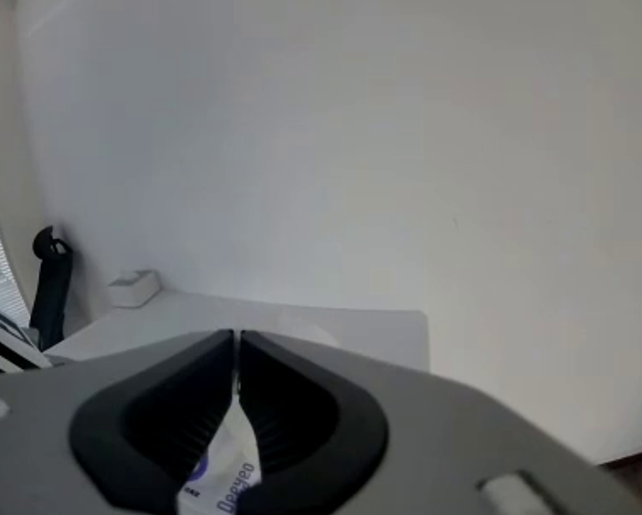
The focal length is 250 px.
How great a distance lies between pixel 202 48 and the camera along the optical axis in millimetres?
360

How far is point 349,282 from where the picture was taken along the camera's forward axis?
1.683ft

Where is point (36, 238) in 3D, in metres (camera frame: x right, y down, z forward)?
(-1.349, -0.025, 0.743)

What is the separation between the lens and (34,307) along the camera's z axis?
2.436 feet

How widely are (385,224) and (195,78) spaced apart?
470mm

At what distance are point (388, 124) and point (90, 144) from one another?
0.877m

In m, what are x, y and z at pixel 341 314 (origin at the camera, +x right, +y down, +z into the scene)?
(0.042, 0.113, 0.531)

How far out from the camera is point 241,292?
607 millimetres

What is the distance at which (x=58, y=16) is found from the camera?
337mm

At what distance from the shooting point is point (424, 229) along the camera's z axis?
0.433 metres

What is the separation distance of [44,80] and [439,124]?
1.399 metres

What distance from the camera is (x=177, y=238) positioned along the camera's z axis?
1.943ft

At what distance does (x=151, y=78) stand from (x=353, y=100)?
0.473 metres

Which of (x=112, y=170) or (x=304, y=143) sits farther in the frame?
(x=112, y=170)

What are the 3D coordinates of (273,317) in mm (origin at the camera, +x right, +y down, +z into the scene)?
(-96, 130, 543)

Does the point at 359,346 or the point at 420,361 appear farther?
the point at 359,346

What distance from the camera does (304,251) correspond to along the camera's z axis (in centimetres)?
51.0

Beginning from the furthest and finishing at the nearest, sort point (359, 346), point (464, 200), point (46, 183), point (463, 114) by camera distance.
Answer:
point (46, 183)
point (359, 346)
point (464, 200)
point (463, 114)

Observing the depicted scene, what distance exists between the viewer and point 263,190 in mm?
473

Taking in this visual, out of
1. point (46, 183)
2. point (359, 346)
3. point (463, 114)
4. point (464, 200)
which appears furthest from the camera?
point (46, 183)

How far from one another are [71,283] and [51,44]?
1.227m

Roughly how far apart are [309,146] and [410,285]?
0.306 meters

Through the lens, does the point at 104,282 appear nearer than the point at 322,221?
No
